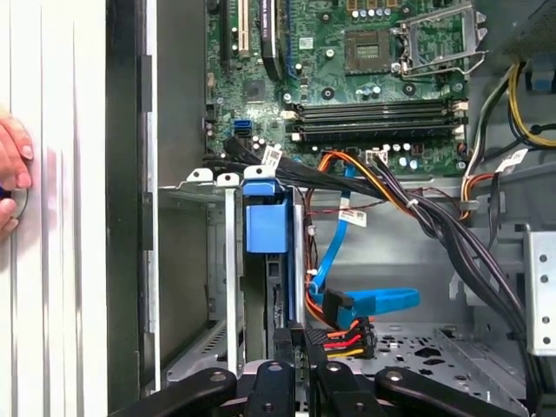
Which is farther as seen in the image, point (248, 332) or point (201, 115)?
point (201, 115)

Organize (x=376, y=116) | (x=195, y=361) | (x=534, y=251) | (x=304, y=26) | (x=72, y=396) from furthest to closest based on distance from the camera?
(x=72, y=396) > (x=304, y=26) > (x=376, y=116) > (x=195, y=361) > (x=534, y=251)

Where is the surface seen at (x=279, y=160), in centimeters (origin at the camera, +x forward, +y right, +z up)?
(26.0, 0.3, 3.9)

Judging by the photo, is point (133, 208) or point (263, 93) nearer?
point (133, 208)

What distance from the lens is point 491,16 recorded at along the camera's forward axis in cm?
27.8

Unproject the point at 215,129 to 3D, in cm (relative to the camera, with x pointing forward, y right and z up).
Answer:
(33.9, -5.9, 8.1)

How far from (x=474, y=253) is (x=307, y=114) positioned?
0.599 ft

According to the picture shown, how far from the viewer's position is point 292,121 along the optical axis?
320 mm

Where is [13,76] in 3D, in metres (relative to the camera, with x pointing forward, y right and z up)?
(0.393, -0.302, 0.156)

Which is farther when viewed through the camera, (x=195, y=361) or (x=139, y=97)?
(x=195, y=361)

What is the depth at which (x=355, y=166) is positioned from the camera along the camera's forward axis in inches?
10.98

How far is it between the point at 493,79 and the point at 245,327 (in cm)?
31.6

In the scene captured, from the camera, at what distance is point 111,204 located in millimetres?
184

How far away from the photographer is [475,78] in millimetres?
323

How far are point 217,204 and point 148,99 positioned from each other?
0.554ft

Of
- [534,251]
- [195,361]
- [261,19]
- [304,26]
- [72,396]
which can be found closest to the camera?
[534,251]

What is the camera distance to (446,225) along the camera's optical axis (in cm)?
24.3

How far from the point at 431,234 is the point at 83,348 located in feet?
1.216

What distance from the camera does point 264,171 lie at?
0.190 metres

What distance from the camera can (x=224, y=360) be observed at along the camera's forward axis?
229 mm

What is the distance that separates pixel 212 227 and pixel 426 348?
22.4 centimetres

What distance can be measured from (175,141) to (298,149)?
0.419ft

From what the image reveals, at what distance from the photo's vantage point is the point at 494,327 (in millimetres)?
276
